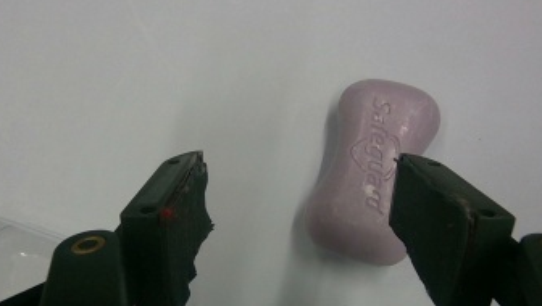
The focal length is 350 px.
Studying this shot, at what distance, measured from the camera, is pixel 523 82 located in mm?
197

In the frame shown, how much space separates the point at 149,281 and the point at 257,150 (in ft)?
0.45

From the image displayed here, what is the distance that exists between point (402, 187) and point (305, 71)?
138 mm

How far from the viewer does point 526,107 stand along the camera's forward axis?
192mm

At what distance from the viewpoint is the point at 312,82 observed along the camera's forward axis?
0.708 feet

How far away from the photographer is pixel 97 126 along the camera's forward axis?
0.23 meters

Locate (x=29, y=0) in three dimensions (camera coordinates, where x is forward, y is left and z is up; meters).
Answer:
(0.275, 0.189, 0.119)

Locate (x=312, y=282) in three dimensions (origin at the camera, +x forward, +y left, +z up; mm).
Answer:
(175, -21, -66)

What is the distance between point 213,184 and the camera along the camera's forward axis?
201 millimetres

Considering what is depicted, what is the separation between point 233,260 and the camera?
7.26 inches

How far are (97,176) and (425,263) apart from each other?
0.638ft

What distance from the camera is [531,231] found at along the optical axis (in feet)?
0.56

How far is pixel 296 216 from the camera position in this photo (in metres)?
0.19

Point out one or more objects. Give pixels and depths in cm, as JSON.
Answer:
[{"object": "waisted lilac soap bar", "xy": [373, 181], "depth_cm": 15.7}]

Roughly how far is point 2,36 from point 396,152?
0.29 metres

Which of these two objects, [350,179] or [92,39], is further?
[92,39]

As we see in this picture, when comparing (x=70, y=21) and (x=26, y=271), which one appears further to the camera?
(x=70, y=21)

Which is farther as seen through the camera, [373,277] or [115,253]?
[373,277]
